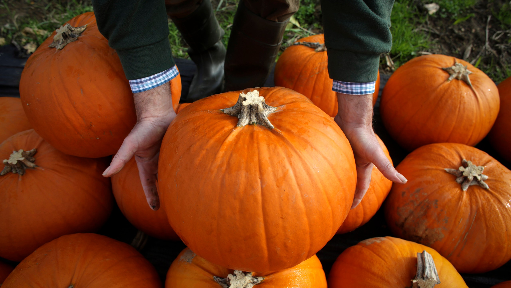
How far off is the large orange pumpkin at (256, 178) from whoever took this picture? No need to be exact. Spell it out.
Four hundred eighty-five millimetres
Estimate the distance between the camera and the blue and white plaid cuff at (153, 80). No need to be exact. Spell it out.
Six hundred thirty-nine millimetres
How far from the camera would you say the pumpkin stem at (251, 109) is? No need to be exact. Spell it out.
Five hundred twenty-seven millimetres
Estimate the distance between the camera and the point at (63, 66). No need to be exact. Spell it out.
Six hundred forty-one millimetres
